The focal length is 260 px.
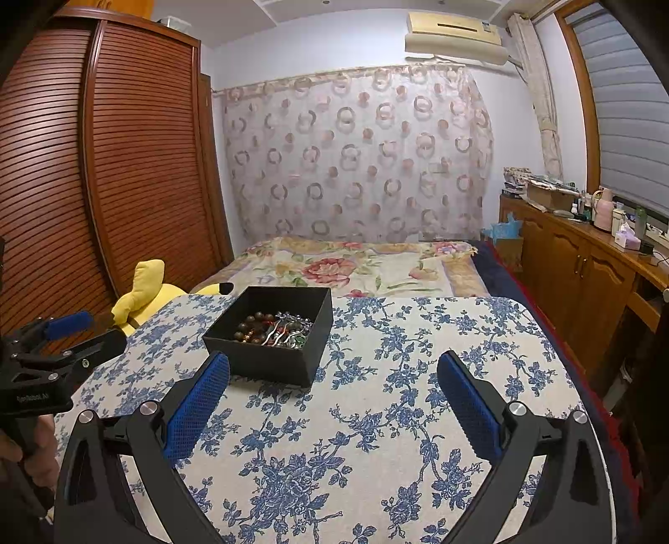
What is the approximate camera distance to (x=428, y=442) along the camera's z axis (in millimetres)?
185

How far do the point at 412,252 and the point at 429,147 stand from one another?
1077 mm

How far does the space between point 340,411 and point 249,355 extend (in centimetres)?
11.1

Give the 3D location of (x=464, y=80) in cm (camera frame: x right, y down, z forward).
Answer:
(107.1, -165.0, 141.1)

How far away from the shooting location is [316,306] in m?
0.355

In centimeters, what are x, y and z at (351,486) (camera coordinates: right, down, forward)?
(1.5, 16.3, 15.9)

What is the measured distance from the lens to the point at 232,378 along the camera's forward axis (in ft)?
0.919

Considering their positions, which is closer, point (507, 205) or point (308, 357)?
point (308, 357)

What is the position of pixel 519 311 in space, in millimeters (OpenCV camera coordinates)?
(296, 46, 330)

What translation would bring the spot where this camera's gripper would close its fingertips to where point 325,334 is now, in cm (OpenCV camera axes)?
(-1.1, 3.1, 19.8)

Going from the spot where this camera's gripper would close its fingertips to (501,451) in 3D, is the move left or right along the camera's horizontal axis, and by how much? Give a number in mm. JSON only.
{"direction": "right", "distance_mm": 46}

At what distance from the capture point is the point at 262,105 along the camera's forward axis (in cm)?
178.9

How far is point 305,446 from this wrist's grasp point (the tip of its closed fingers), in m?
0.134

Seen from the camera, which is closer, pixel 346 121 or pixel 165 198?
pixel 165 198

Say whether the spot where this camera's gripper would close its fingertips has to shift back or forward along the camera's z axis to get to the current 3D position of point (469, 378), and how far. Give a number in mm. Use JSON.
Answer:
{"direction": "back", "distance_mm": 50}

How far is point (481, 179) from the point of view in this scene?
5.752 ft

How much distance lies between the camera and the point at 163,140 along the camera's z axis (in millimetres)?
860

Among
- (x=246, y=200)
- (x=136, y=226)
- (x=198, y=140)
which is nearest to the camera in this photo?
(x=136, y=226)

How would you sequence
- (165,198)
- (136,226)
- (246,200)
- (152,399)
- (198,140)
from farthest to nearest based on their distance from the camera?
(246,200), (198,140), (165,198), (136,226), (152,399)

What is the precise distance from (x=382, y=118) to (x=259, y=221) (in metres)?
1.418

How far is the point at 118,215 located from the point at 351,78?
1.927 metres

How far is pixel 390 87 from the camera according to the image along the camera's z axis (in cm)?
158.9

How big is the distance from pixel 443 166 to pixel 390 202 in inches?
21.75

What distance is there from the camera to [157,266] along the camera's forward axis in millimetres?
645

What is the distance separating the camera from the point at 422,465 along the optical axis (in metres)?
0.166

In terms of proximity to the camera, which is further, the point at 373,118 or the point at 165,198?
the point at 373,118

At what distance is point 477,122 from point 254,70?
1.985 meters
